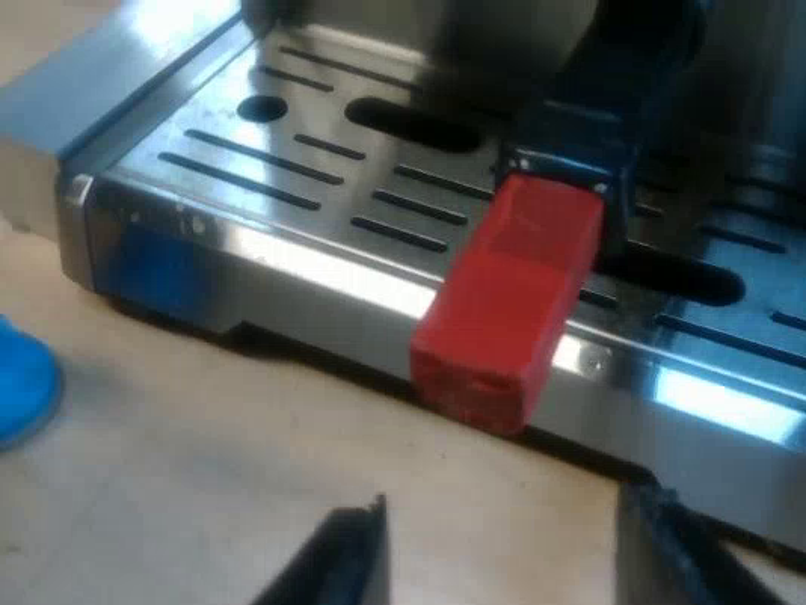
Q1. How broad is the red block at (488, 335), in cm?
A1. 2.3

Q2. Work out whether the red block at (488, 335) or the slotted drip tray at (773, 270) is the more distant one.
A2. slotted drip tray

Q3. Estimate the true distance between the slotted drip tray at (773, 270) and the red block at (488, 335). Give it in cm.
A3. 17.7

